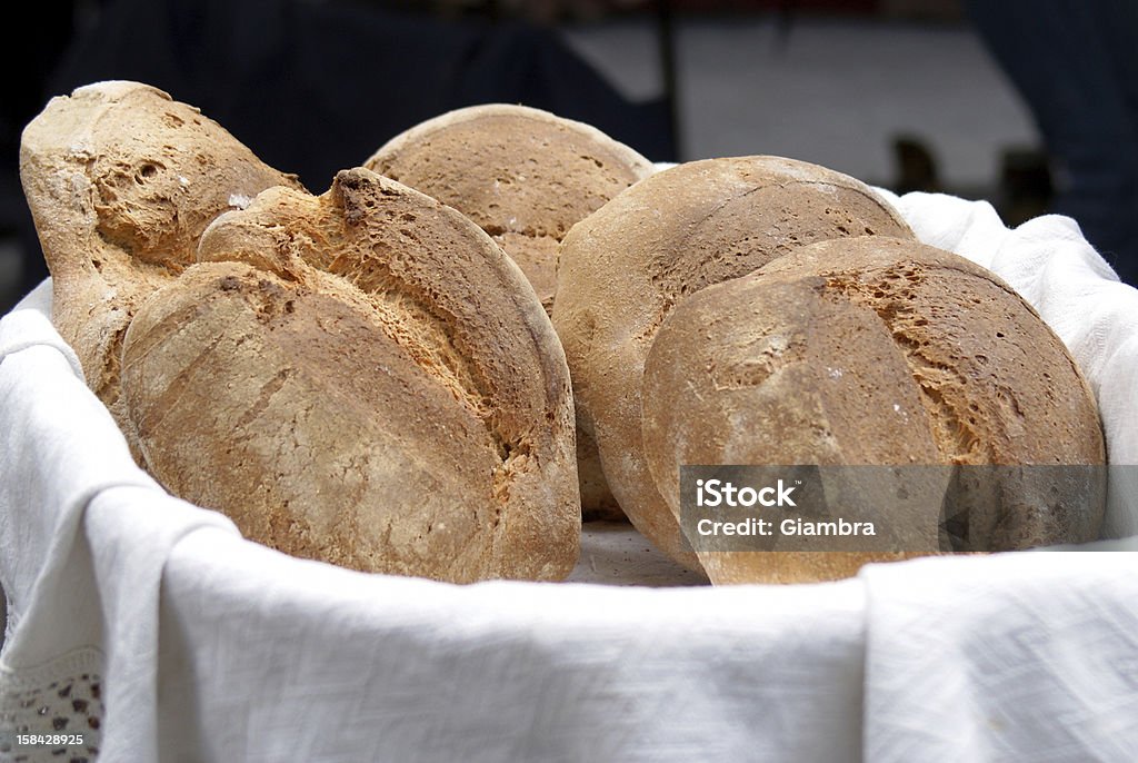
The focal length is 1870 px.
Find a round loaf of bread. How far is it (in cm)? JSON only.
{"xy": [879, 396], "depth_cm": 99.9}
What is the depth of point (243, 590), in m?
0.838
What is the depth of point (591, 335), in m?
1.163
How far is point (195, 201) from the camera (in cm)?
121.7
